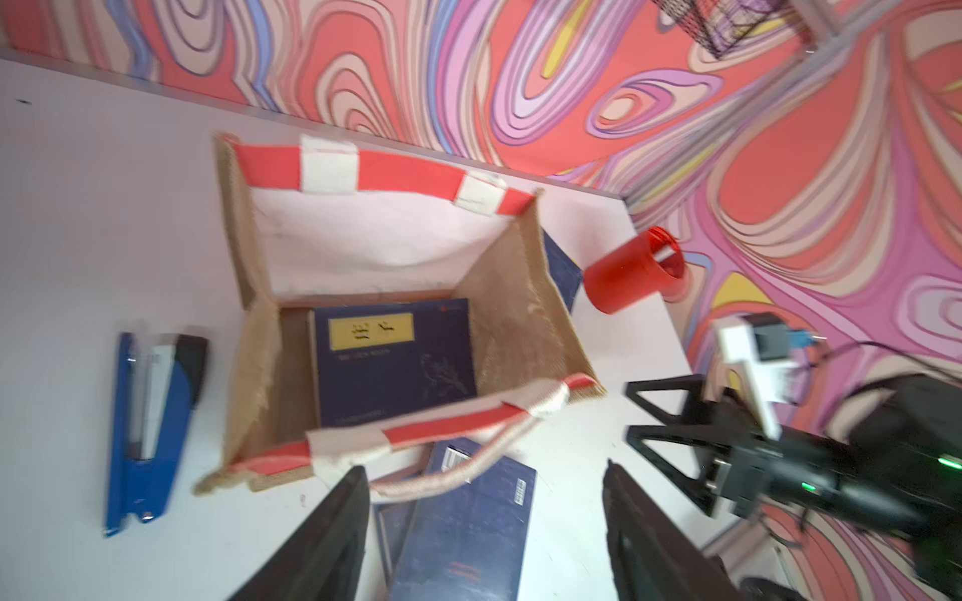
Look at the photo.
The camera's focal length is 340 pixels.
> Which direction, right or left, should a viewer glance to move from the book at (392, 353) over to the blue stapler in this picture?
left
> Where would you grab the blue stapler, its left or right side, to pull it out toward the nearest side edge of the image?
left
